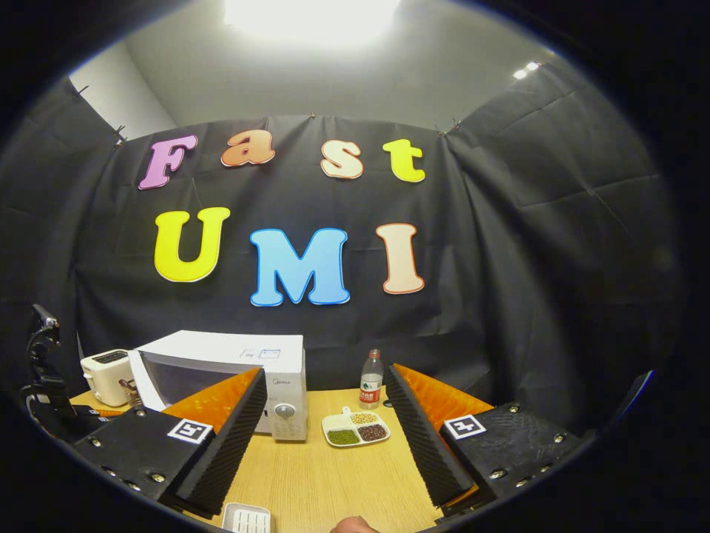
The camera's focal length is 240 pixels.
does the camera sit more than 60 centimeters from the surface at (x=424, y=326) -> yes
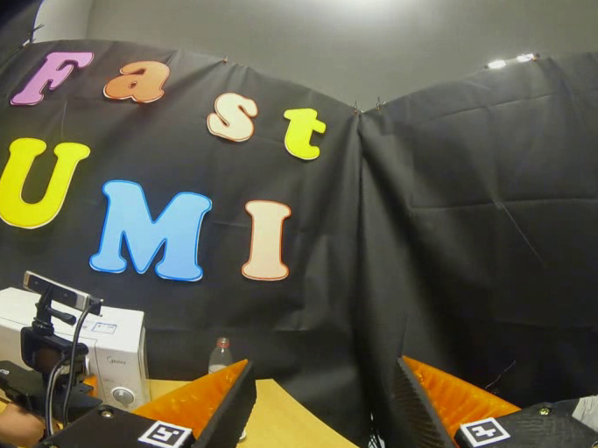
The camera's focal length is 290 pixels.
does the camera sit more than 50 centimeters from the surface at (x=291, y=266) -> yes
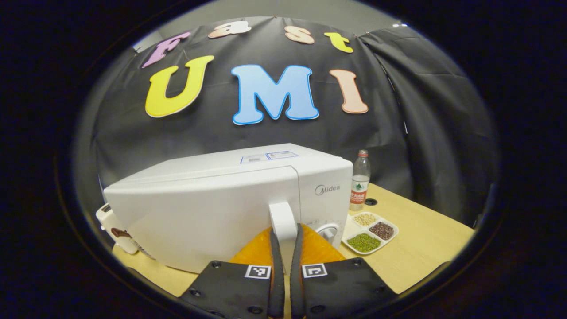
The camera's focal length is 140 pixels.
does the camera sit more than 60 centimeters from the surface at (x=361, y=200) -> no
